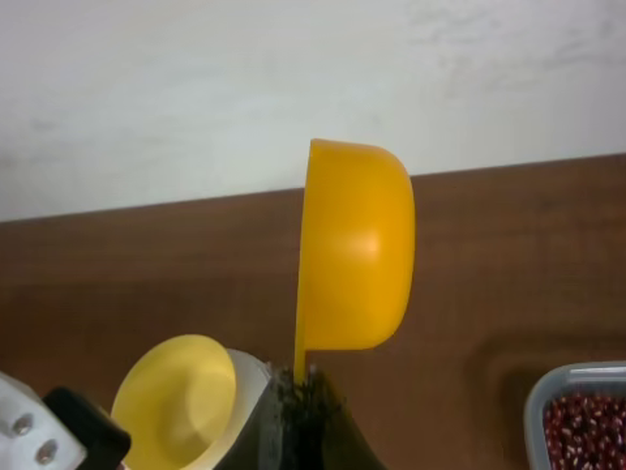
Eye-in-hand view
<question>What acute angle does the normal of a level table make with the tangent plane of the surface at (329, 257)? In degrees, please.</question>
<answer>Around 48°.</answer>
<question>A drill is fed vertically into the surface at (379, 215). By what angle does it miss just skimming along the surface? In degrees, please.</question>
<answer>Around 53°.</answer>
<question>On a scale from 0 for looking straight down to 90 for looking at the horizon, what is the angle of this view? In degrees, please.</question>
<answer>Around 43°.</answer>
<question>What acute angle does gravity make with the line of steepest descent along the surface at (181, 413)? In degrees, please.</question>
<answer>Around 88°.</answer>
